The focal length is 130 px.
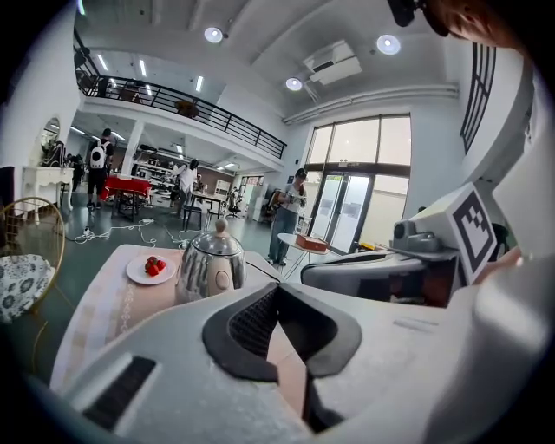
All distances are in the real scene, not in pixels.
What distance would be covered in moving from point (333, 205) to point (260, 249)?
8.592 feet

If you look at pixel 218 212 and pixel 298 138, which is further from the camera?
pixel 298 138

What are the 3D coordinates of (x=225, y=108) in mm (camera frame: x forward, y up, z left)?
(3433, 3716, 1723)

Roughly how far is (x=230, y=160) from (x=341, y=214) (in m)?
4.761

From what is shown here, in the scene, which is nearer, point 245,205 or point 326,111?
point 326,111

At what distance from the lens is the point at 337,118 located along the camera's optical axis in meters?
3.576

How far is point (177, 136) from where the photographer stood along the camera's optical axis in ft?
10.124

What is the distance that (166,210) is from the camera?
3018 mm

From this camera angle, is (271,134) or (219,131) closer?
(219,131)

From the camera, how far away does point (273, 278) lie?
48.3 centimetres

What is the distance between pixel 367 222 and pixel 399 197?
3.376 feet

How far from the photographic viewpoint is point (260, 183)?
583.0 cm

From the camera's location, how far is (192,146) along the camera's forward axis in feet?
12.651

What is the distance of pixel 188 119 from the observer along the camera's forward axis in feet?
9.051

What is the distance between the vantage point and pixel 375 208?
292.0 centimetres

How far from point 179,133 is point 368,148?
5.511 metres

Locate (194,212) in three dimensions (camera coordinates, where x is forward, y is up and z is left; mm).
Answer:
(2450, 161, 1715)
